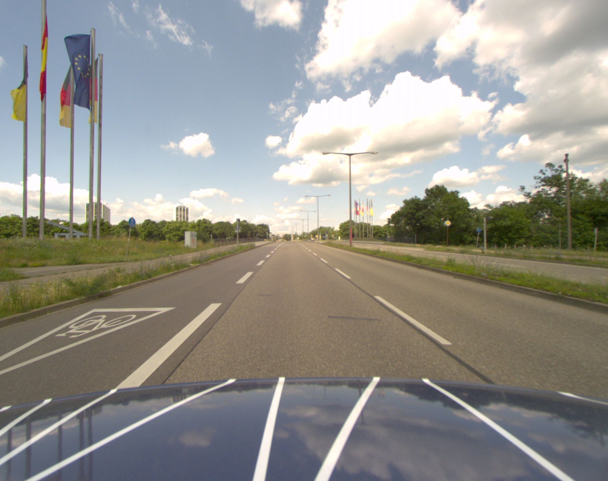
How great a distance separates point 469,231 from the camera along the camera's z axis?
1666 inches

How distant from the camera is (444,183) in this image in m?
48.4

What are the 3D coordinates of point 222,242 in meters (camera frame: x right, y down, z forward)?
(-11.63, 0.29, 38.39)

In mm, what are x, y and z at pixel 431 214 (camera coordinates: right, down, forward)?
(21645, -4474, 50086)

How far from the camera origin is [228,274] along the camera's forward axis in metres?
12.6

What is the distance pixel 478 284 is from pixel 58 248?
24875mm

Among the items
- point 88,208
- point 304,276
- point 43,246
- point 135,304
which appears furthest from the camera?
point 88,208

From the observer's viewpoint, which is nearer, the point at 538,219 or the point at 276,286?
the point at 276,286

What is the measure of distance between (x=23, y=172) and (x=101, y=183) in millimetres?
6563

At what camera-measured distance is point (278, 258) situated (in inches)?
799

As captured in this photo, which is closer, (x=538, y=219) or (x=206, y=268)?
(x=206, y=268)

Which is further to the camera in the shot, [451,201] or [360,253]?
[451,201]

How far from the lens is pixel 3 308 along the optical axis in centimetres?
557

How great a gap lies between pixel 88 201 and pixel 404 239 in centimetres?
5055

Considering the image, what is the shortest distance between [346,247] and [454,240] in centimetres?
2364

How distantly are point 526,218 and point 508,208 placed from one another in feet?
8.03

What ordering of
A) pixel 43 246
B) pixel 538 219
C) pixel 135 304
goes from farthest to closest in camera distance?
pixel 538 219, pixel 43 246, pixel 135 304

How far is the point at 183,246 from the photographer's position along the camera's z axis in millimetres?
27730

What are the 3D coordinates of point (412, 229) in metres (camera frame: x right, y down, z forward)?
(19.36, -2.01, 52.57)

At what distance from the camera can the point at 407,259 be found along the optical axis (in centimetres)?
1429

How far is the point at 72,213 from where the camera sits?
2679cm

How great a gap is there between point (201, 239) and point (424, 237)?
36507mm

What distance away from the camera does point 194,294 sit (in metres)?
8.29
